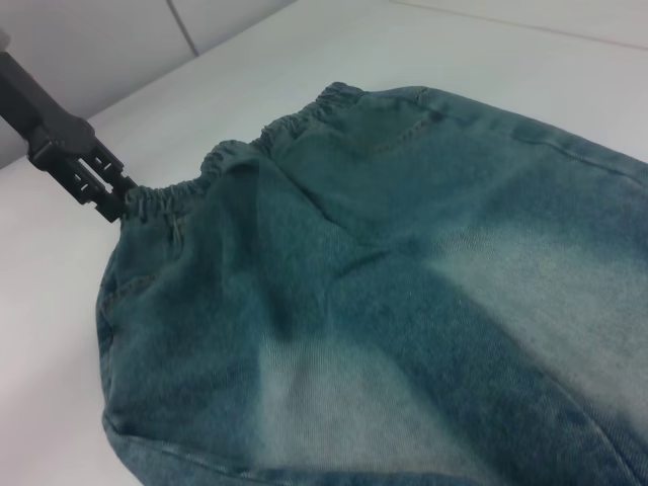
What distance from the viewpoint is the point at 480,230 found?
356 millimetres

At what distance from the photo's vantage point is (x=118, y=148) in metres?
0.692

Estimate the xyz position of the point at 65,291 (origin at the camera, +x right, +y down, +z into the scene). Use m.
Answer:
(-0.214, 0.037, 0.499)

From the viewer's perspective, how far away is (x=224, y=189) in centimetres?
43.5

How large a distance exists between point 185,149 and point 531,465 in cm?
47.9

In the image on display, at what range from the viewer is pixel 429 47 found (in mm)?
593

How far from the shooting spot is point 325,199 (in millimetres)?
407

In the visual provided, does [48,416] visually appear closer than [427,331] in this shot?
No

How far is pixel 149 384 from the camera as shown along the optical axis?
1.175 ft

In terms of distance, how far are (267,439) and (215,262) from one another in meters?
0.144

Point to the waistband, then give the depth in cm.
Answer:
[244, 152], 44.7 cm

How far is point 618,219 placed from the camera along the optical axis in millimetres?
327

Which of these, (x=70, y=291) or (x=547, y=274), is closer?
(x=547, y=274)

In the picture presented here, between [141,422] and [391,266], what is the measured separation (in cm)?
16.3

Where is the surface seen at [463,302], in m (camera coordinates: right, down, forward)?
(0.067, 0.029, 0.312)

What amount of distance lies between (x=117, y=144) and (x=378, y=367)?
50.6 cm

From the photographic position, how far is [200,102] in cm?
70.6
